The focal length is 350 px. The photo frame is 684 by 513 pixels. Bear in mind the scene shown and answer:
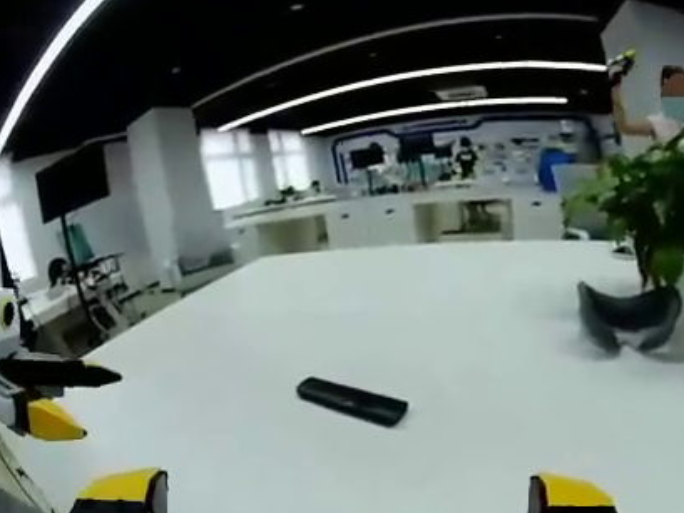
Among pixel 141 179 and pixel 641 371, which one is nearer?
pixel 641 371

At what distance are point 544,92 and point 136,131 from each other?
15.721 ft

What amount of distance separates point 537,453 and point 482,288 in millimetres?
466

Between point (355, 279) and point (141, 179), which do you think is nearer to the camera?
point (355, 279)

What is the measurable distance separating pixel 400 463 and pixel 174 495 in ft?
0.775

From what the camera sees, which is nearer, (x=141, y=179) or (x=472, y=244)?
(x=472, y=244)

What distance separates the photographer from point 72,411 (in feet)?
1.418

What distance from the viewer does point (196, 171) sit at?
10.275 ft

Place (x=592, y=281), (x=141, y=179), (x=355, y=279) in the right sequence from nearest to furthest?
(x=592, y=281) → (x=355, y=279) → (x=141, y=179)

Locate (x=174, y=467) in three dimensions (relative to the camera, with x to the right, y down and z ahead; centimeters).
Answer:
(-19.2, 23.1, 31.4)

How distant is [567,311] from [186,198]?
3152mm

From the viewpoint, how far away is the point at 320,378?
0.445 m

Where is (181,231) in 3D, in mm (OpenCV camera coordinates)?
(-1442, -258, 2962)

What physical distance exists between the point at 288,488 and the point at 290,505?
21 millimetres

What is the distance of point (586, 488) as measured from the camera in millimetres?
69

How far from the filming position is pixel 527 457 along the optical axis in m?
0.261

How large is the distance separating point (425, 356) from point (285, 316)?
336 millimetres

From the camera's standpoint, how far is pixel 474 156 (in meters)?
4.048

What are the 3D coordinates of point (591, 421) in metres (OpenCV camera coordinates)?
(0.267, 0.165, 0.276)

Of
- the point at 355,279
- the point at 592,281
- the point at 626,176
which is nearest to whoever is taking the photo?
the point at 626,176

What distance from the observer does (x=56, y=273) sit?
231.6cm

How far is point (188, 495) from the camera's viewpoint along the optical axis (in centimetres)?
27.1

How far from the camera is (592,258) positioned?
77.4cm
